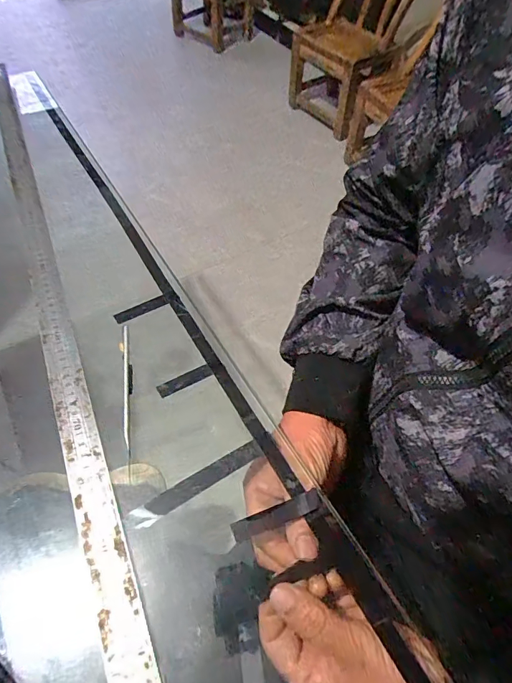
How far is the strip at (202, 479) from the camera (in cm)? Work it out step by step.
Endpoints: (129, 527), (258, 448)
True size ≈ 11.9 cm
Apparent size = √((258 − 129)² + (527 − 448)²) = 151 px
Focal length ≈ 410 px
Depth = focal length × true size / apparent size = 410 × 11.9 / 151 = 32.3 cm
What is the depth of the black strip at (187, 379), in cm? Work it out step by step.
Endpoints: (158, 393), (210, 368)
True size ≈ 5.2 cm
Apparent size = √((210 − 158)² + (393 − 368)²) = 58 px
Depth = focal length × true size / apparent size = 410 × 5.2 / 58 = 36.8 cm
